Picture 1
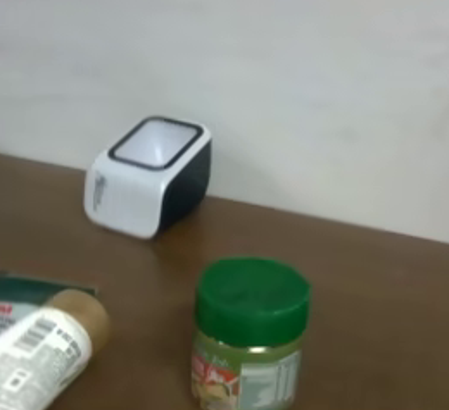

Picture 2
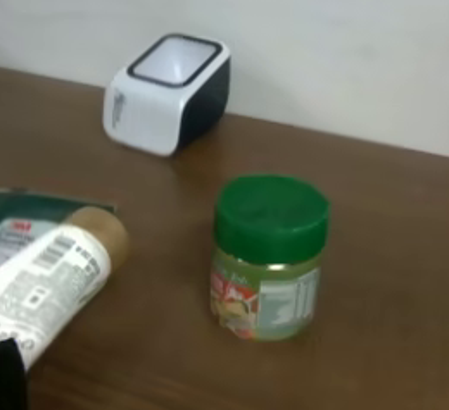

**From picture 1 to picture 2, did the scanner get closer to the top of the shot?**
yes

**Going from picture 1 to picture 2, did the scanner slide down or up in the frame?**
up

